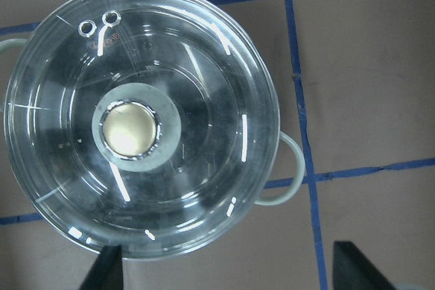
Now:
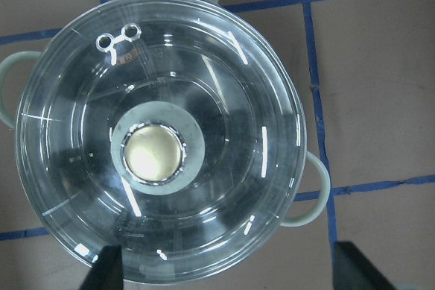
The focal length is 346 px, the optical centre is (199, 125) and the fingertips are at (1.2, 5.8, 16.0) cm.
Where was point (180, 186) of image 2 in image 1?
[158, 163]
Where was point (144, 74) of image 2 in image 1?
[130, 63]
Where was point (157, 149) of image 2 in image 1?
[133, 125]
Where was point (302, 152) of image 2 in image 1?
[275, 132]
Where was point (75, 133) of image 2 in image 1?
[63, 117]
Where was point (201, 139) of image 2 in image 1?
[177, 119]
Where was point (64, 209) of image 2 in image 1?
[57, 196]
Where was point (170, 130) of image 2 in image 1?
[147, 108]
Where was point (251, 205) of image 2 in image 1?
[229, 185]
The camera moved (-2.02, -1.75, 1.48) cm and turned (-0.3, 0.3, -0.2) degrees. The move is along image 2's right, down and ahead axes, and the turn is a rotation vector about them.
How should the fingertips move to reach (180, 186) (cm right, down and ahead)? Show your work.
Match in image 1: (158, 163)
Lens distortion: small
Without the rotation = (158, 163) rotated by (0.3, -0.3, 0.2) degrees = (156, 161)
Shift in y = 161 − 186 = -25 px
Pixels from centre = 161 − 125 = 36 px
Depth = (focal length × move down − pixels from centre × move ahead) ÷ shift = (346 × (-1.75) − 36 × 1.48) ÷ (-25) = (-605.5 − 53.28) ÷ (-25) = -658.78 ÷ (-25) = 26.4 cm
Right of the camera = (x − centre x) × depth ÷ focal length = (180 − 199) × 26.4 ÷ 346 = -1.4 cm
Down from the camera = (y − centre y) × depth ÷ focal length = (186 − 125) × 26.4 ÷ 346 = 4.7 cm
From the fingertips = (right, down, depth) − fingertips = (-1.4, 4.7, 26.4) − (1.2, 5.8, 16.0) = (-2.6, -1.1, 10.4) cm
Would closing now pinch that exact spot? no
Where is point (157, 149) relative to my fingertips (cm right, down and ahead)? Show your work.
Match in image 1: (133, 125)
Lens distortion: small
Without the rotation = (133, 125) rotated by (0.3, -0.3, 0.2) degrees = (131, 123)
Shift in x = 131 − 157 = -26 px
Pixels from centre = 131 − 199 = -68 px
Depth = (focal length × move right − pixels from centre × move ahead) ÷ shift = (346 × (-2.02) − (-68) × 1.48) ÷ (-26) = (-698.92 − (-100.64)) ÷ (-26) = -598.28 ÷ (-26) = 23.0 cm
Right of the camera = (x − centre x) × depth ÷ focal length = (157 − 199) × 23.0 ÷ 346 = -2.8 cm
Down from the camera = (y − centre y) × depth ÷ focal length = (149 − 125) × 23.0 ÷ 346 = 1.6 cm
From the fingertips = (right, down, depth) − fingertips = (-2.8, 1.6, 23.0) − (1.2, 5.8, 16.0) = (-4.0, -4.2, 7.0) cm
Would closing now pinch that exact spot? no
